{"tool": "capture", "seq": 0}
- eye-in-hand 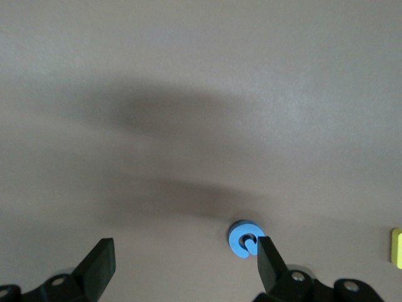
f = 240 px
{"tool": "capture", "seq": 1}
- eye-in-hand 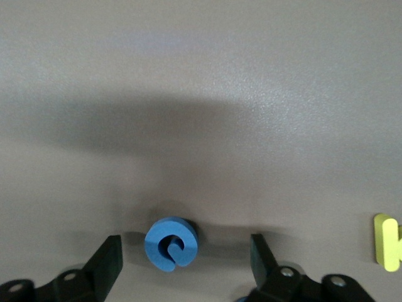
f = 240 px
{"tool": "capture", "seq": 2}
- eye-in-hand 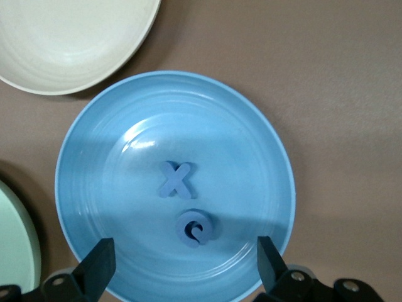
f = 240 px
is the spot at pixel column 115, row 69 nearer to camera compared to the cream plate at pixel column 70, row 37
Yes

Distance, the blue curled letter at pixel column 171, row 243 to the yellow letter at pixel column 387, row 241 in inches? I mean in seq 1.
5.0 inches

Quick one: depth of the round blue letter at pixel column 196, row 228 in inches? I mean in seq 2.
8.1 inches

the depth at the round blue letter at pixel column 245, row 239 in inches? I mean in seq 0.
8.4 inches

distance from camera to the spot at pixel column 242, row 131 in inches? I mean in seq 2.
7.5 inches

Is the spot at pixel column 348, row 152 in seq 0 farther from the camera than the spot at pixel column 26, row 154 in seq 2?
No

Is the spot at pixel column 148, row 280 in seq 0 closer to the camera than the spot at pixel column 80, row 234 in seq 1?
No

